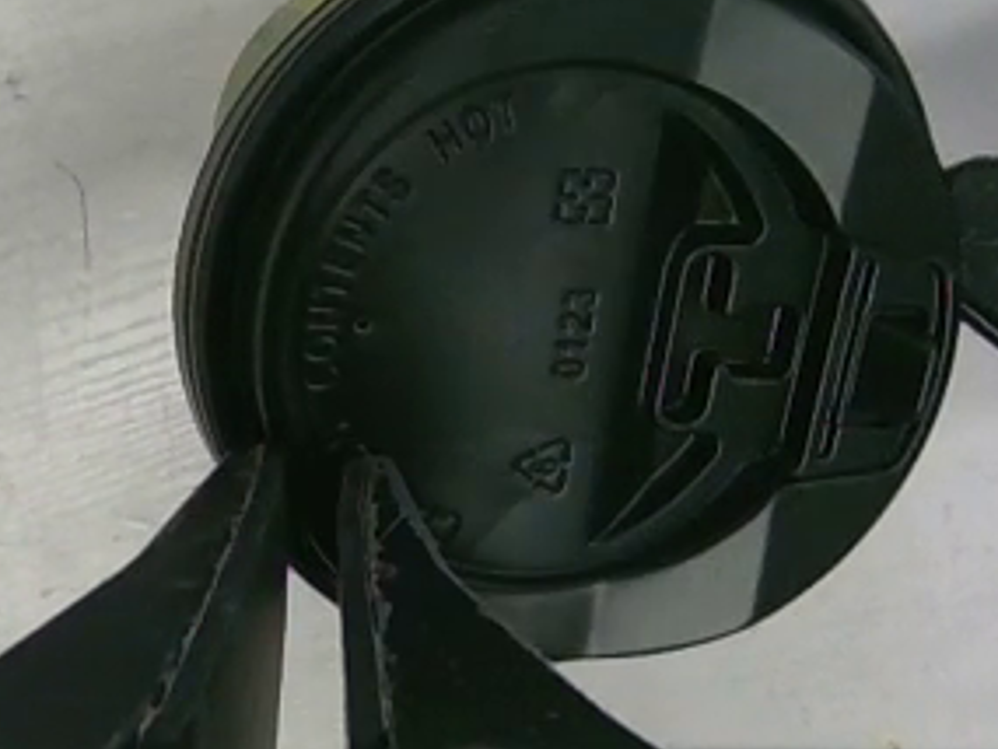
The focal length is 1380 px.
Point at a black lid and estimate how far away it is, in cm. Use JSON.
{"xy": [569, 222], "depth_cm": 14.8}
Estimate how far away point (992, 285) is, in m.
0.154
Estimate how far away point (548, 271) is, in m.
0.150
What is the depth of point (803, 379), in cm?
15.7
